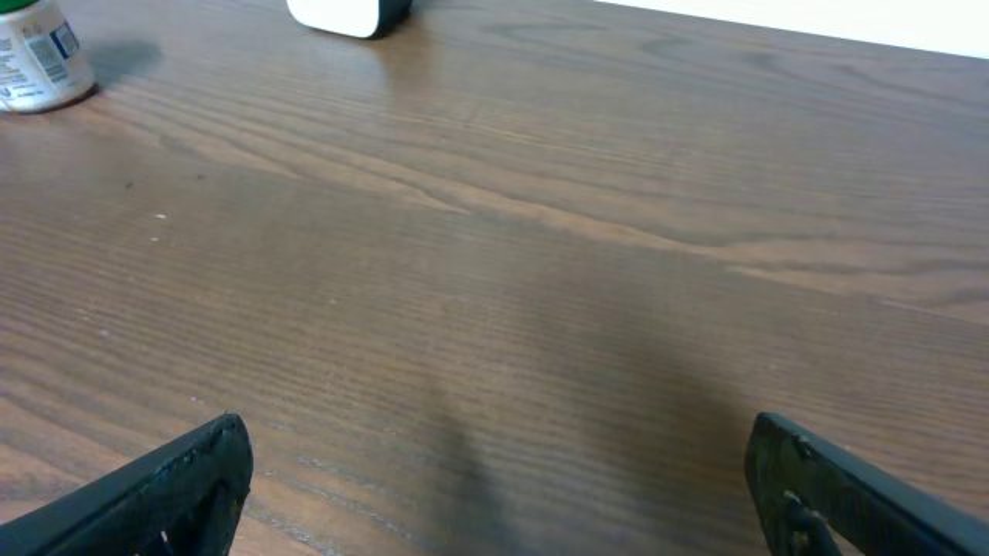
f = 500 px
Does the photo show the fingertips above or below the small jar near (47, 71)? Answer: below
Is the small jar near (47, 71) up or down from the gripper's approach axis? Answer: up
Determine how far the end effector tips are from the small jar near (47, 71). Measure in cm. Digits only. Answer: 41.0
